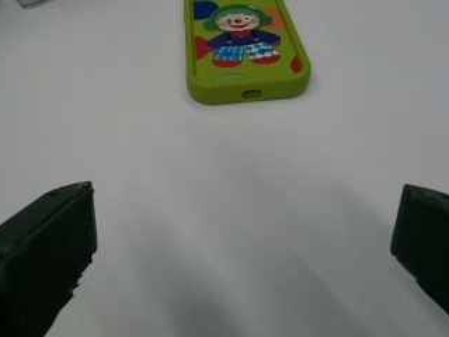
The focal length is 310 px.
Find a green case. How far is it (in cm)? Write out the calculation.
Pixel: (247, 59)
Edge pixels: (187, 52), (302, 48)
Size in pixels = √((302 − 187)² + (52 − 48)²) = 115 px
Real size ≈ 7.3 cm
Depth = focal length × real size ÷ size in pixels = 310 × 7.3 ÷ 115 = 19.7 cm
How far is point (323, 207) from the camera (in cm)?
14.2
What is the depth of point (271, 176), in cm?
15.3
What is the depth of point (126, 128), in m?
0.179
